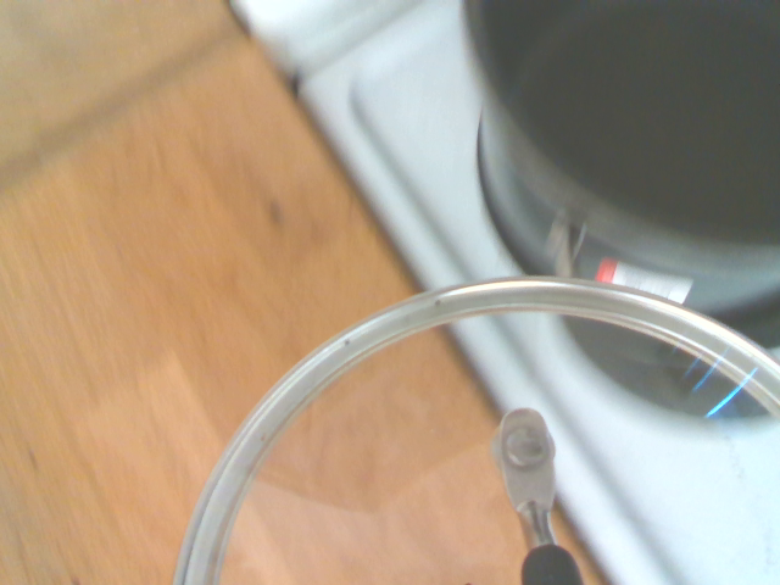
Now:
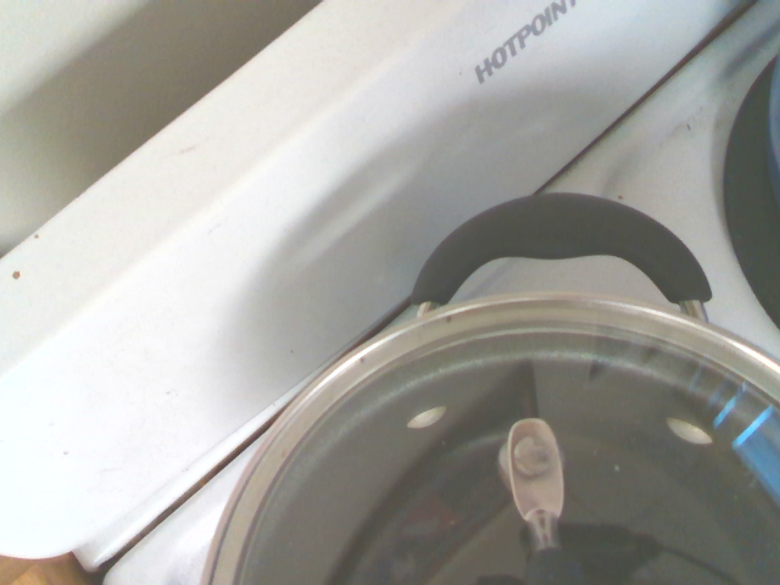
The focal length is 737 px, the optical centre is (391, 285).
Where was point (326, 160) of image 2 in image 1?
out of view
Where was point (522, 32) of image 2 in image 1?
out of view
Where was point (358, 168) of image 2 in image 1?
out of view
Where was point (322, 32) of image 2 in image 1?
out of view
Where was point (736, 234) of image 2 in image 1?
out of view
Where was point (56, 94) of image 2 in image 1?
out of view
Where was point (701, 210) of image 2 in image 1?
out of view
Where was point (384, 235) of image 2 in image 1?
out of view
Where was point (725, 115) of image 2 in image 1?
out of view
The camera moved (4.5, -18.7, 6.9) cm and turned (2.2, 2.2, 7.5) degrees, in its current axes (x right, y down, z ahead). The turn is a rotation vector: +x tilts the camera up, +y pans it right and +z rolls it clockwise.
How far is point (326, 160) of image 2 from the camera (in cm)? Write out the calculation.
Same point in image 1: out of view, so can't triangulate
Depth by eye ≈ 20.7 cm
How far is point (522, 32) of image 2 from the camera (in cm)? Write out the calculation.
Same point in image 1: out of view, so can't triangulate
Depth by eye ≈ 22.8 cm
